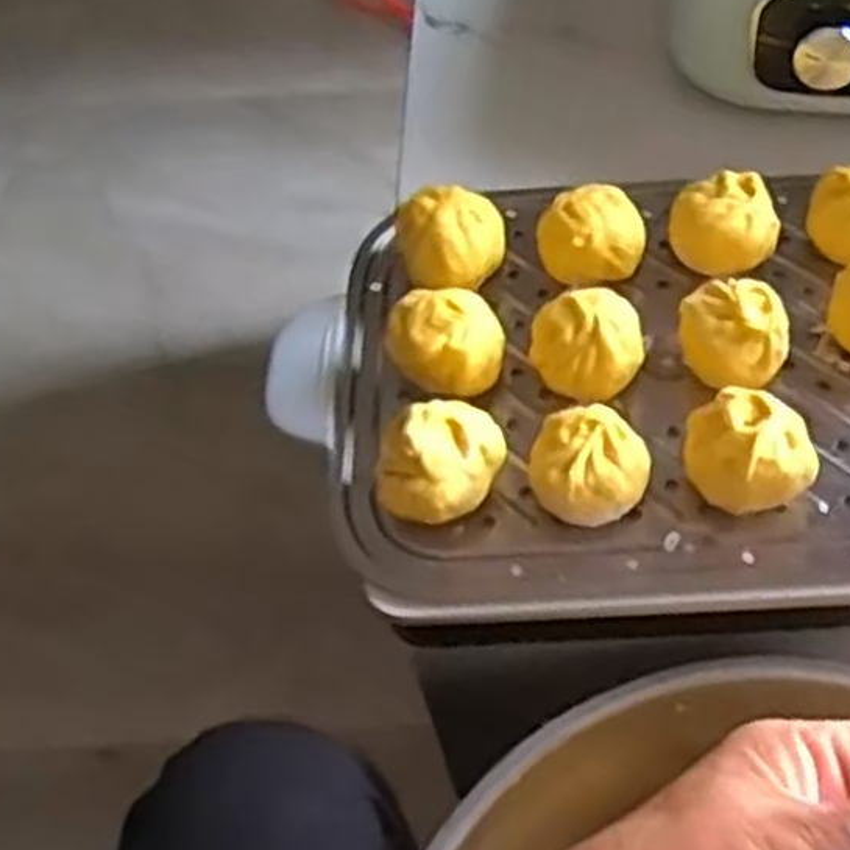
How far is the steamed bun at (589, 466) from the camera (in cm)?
48.9
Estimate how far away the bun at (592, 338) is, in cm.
53.1
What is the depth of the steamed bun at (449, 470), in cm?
48.9
